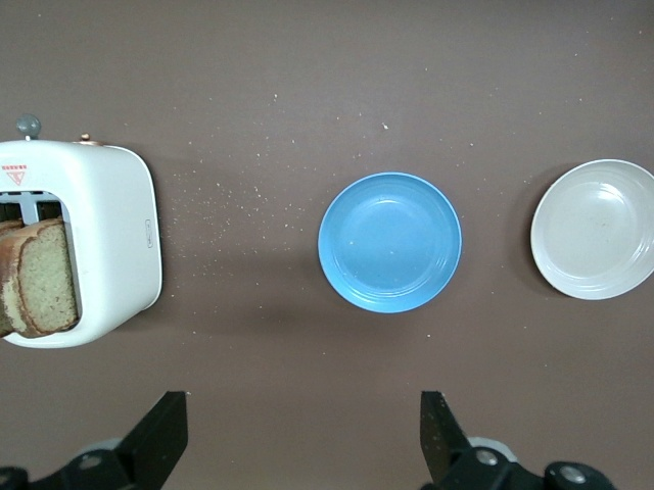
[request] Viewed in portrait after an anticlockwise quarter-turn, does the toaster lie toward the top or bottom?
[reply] Bottom
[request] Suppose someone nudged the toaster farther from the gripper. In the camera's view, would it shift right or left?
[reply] Left
